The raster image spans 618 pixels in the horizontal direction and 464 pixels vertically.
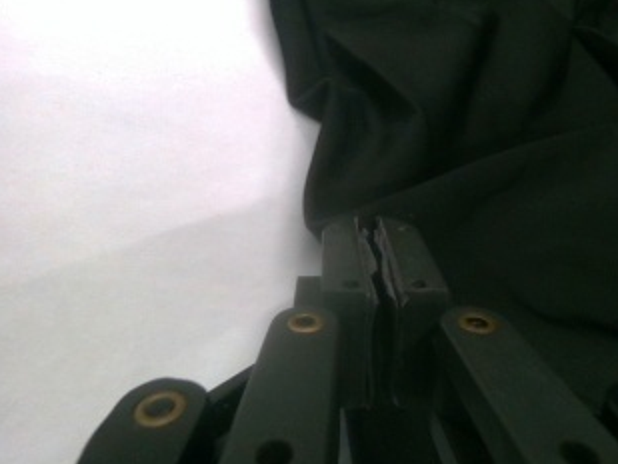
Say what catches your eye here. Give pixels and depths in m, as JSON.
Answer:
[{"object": "black cloth", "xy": [543, 189], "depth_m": 0.176}]

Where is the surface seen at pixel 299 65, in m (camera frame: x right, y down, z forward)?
(-0.004, -0.063, 0.163)

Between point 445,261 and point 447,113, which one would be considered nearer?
point 445,261

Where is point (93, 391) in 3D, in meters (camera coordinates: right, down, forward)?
(-0.052, 0.039, 0.107)

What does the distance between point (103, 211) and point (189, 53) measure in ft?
0.220

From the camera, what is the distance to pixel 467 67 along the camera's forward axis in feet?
0.602

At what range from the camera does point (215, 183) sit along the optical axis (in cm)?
13.8

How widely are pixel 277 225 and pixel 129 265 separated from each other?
0.145 feet

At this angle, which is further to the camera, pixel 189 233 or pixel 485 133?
pixel 485 133

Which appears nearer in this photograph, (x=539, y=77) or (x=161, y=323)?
(x=161, y=323)

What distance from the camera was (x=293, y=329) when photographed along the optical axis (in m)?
0.068

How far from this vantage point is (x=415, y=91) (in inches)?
6.53

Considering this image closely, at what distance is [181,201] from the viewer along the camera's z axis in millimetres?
132

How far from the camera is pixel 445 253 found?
14.8 centimetres

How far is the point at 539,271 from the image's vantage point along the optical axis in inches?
6.33

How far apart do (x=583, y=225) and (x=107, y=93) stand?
18.5 centimetres

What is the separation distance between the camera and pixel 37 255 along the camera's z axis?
0.115 m

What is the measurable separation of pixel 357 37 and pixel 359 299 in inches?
5.27
